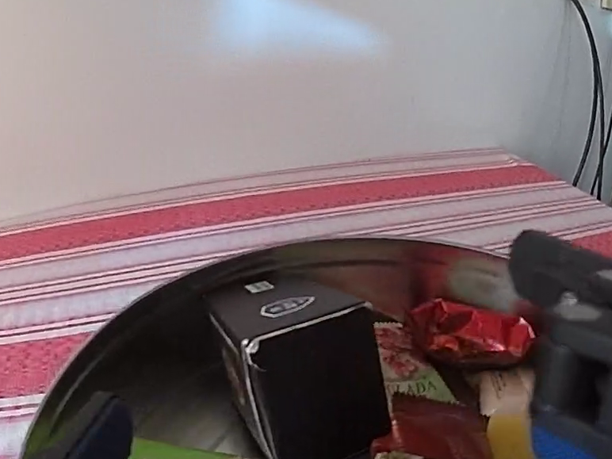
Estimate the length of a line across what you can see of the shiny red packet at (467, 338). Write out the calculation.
Actual size ≈ 3.4 cm
Opposite edges: (461, 369), (475, 307)
Size in the image = √((475 − 461)² + (369 − 307)²) = 64 px
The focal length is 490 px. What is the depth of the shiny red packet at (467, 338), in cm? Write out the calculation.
Depth = focal length × actual size ÷ size in the image = 490 × 3.4 ÷ 64 = 26.0 cm
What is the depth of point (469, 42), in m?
0.54
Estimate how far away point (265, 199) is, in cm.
44.8
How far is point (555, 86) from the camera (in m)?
0.63
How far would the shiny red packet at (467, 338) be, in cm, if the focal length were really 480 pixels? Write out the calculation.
Depth = focal length × actual size ÷ size in the image = 480 × 3.4 ÷ 64 = 25.5 cm
